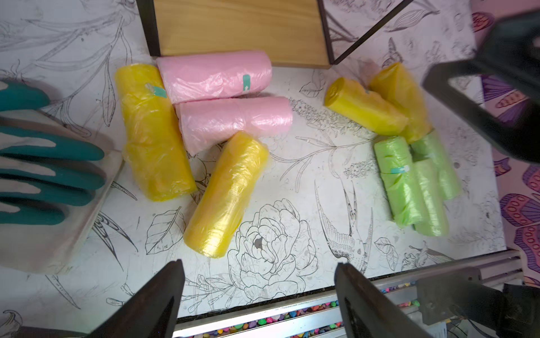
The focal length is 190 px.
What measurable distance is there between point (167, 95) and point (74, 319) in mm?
239

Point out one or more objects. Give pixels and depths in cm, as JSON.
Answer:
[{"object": "slanted yellow roll", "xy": [228, 193], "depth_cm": 21.5}, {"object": "labelled yellow roll", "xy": [152, 131], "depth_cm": 19.5}, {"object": "glove", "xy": [44, 175], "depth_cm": 17.3}, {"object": "table", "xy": [306, 163], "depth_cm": 31.1}, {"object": "labelled pink roll", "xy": [213, 76], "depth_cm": 23.0}]

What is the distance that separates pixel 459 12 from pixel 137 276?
968 mm

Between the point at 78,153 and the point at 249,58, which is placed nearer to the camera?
the point at 78,153

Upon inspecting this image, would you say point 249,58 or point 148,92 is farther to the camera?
point 249,58

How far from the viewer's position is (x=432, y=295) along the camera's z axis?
0.36 meters

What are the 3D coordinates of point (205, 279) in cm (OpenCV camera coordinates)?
(-7.1, 13.4, 23.9)

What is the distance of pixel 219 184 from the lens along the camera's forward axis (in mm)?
217

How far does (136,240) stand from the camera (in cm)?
21.9

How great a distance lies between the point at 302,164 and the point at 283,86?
124mm

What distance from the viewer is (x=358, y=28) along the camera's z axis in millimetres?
395

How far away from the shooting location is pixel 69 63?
216mm

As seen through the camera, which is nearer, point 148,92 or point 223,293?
point 148,92

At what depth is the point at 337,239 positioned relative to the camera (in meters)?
0.31

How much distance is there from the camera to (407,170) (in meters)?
0.33

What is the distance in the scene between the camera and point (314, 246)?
0.30m

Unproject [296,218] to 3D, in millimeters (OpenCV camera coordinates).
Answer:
(55, 77, 293)

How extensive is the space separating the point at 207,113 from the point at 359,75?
32.5 cm
